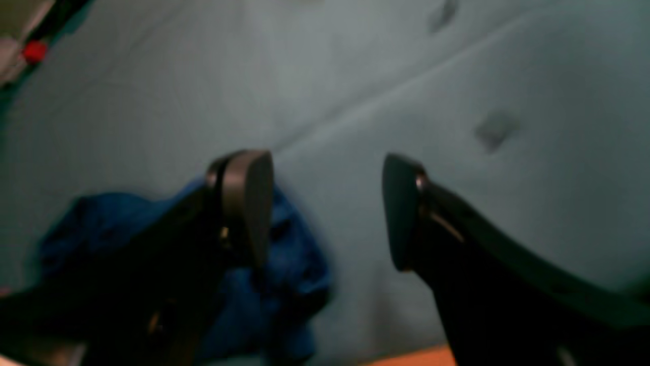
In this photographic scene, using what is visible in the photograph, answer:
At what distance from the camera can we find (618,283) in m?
0.139

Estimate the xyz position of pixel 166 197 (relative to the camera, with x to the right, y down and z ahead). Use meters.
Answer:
(-0.162, 0.014, 0.280)

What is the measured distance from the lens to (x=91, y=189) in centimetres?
34.9

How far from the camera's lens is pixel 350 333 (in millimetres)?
184

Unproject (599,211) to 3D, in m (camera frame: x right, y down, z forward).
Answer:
(0.144, 0.015, 0.145)

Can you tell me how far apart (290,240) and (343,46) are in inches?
6.14

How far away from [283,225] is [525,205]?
146 millimetres

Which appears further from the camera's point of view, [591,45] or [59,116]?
[59,116]

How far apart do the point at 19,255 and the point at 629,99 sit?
27.82 inches

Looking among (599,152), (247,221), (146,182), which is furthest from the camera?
(146,182)

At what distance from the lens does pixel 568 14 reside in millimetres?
159

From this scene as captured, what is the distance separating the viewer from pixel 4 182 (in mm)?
474

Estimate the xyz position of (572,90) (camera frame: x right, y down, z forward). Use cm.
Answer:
(13.4, -5.1, 15.0)

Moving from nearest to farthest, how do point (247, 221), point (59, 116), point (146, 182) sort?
point (247, 221), point (146, 182), point (59, 116)

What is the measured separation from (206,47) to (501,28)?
0.266 m

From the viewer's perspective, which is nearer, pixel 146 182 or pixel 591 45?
pixel 591 45

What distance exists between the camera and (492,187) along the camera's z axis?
0.169m

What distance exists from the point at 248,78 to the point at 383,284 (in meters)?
0.211

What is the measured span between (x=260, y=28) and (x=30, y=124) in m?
0.470

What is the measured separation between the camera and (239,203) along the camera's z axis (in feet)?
0.262

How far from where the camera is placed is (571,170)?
0.152 metres

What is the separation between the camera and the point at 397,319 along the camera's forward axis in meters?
0.170

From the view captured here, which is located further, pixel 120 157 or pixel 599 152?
pixel 120 157
